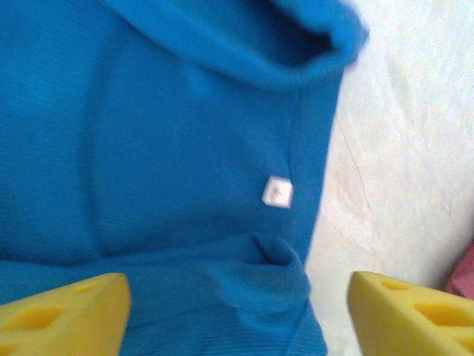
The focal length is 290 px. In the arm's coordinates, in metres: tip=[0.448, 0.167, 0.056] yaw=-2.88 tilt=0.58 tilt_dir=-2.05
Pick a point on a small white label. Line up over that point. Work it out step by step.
Small white label: pixel (277, 192)
Going straight down, the gripper lands at: (207, 260)
Offset right in the picture ≈ 0.038 m
Offset up in the picture ≈ 0.026 m
Picture right, in the arm's axes = (cos(yaw), sin(yaw)) = (cos(-2.88), sin(-2.88)) = (-0.966, -0.259)
Picture up, in the arm's axes = (-sin(yaw), cos(yaw)) = (0.259, -0.966)
Move = offset right * picture right + offset up * picture up = 0.038 * (-0.966, -0.259) + 0.026 * (0.259, -0.966) = (-0.030, -0.035) m
New position = tip + move = (0.448, 0.167) + (-0.030, -0.035) = (0.418, 0.132) m
Length of the move = sqrt((-0.030)^2 + (-0.035)^2) = 0.046 m
Lined up already (within 0.02 m)? 0.046 >= 0.02, so no
